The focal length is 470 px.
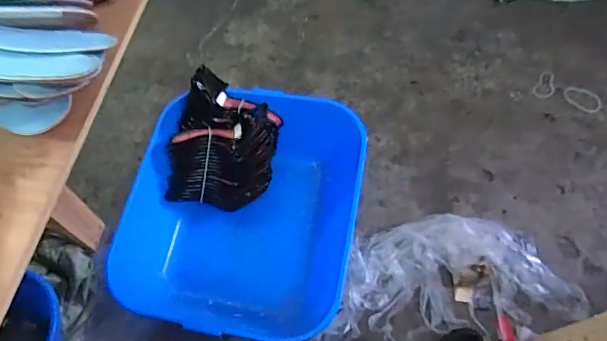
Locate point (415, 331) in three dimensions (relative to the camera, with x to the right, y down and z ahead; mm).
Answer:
(244, 363, 1077)

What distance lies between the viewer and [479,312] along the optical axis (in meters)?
1.095

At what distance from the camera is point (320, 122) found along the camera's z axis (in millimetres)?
1193

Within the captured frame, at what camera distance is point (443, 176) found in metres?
1.283

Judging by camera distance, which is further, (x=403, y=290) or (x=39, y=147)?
(x=403, y=290)

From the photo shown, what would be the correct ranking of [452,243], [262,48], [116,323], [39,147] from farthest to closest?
[262,48] → [452,243] → [116,323] → [39,147]

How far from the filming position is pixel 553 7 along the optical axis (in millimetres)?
1522

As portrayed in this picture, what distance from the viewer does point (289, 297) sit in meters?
1.112

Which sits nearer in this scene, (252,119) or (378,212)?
(252,119)

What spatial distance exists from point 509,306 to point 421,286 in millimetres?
193

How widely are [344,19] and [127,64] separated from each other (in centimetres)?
69.2

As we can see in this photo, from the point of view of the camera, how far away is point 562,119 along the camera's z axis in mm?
1375

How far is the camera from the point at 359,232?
1228 millimetres

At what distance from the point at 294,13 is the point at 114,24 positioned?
1.024 meters

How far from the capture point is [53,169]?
1.586 ft

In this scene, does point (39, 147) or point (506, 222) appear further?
point (506, 222)

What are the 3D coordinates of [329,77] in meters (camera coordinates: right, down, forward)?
(0.068, -0.274, 1.435)

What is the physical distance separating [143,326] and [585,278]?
1.026m

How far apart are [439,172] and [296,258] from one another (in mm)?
442

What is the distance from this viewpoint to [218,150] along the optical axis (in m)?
1.114

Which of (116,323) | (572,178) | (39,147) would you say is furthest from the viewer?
(572,178)

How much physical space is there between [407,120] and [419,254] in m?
0.421

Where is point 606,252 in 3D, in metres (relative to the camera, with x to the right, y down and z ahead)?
(0.697, 0.196, 1.199)
